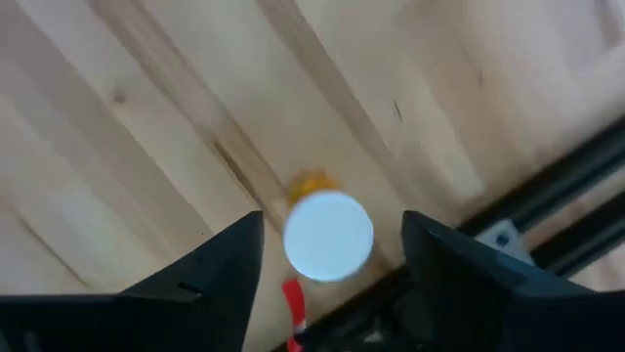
Q: how far forward along the gripper's pointing direction is the white cap relative to the finger tips
a: 4.0 cm
b: 6.6 cm
c: 2.4 cm
d: 10.9 cm
A: a
Q: Vertical misalignment, gripper frame, to the white cap: how much and which way?
a: up by 2.4 cm
b: down by 2.4 cm
A: b
